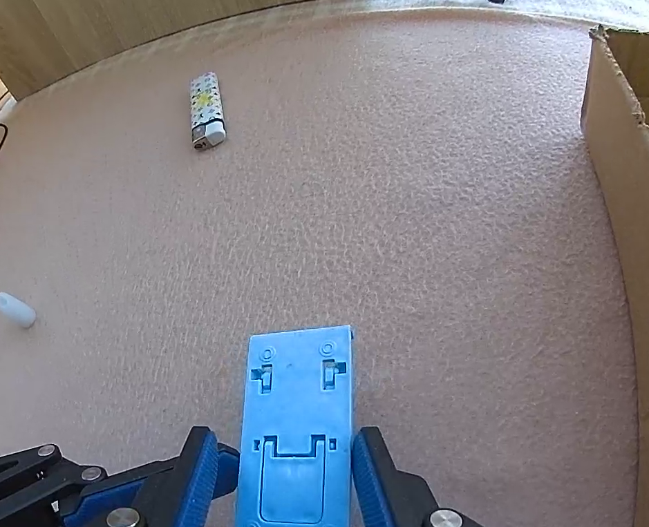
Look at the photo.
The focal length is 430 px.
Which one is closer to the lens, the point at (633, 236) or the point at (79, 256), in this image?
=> point at (633, 236)
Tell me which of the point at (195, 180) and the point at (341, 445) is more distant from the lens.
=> point at (195, 180)
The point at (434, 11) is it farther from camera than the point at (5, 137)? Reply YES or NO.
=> NO
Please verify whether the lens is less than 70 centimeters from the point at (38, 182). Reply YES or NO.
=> YES
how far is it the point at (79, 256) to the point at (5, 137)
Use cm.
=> 37.4
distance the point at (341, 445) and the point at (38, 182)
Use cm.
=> 38.1
